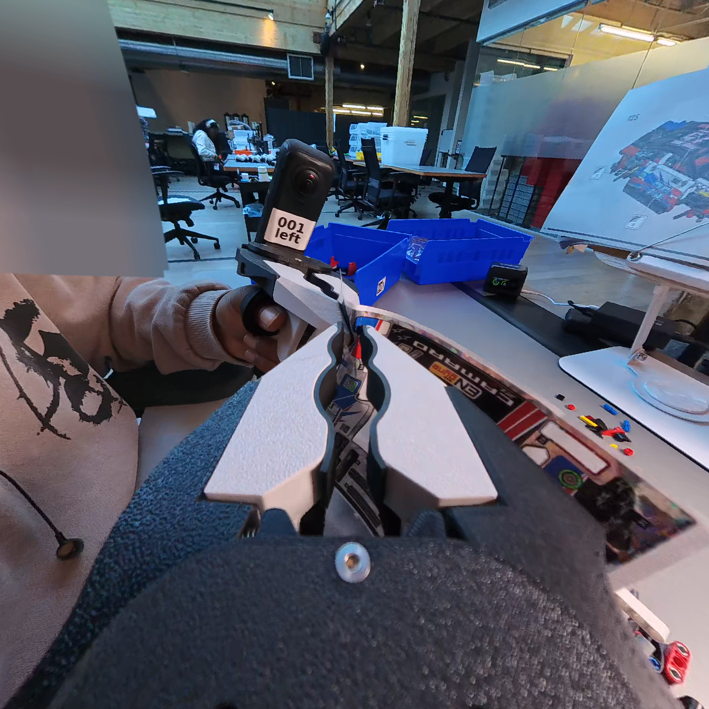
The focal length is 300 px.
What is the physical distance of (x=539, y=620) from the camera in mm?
43

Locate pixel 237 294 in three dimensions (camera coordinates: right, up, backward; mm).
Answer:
(-102, 52, -259)

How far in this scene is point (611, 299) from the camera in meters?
2.42

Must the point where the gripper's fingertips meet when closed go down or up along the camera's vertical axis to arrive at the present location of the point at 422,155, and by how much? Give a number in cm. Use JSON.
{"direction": "up", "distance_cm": 285.4}

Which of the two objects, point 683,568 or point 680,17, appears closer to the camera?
point 683,568

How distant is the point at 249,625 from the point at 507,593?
0.128 feet

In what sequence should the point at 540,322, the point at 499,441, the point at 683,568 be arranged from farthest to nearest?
the point at 540,322
the point at 683,568
the point at 499,441

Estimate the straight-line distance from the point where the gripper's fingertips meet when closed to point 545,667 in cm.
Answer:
12.9

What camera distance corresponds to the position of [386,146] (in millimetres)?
4054

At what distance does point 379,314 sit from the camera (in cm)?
15.3

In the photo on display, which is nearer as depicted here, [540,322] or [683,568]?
[683,568]

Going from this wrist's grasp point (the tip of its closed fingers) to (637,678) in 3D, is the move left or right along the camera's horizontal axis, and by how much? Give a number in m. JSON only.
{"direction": "right", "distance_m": 0.039}

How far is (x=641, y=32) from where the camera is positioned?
126.73 inches

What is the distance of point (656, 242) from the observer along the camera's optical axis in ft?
1.08

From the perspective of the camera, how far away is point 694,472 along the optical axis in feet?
0.98

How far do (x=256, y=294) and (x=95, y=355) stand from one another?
24.8 centimetres

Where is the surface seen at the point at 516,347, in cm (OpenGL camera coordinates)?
(26.3, 1.1, -48.2)

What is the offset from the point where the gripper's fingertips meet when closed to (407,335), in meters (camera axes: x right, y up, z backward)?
(0.027, -0.005, -0.001)

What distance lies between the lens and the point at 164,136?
15.672 feet

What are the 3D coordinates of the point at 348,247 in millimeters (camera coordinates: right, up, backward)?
(-15, 263, -728)

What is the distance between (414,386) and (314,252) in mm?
644

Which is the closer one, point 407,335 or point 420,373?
point 420,373

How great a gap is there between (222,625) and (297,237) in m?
0.27

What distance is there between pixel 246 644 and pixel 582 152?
5.50 m

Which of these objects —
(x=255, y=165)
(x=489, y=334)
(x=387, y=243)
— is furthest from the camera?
(x=255, y=165)

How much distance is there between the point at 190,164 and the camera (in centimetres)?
491.8

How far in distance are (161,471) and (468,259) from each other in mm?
720
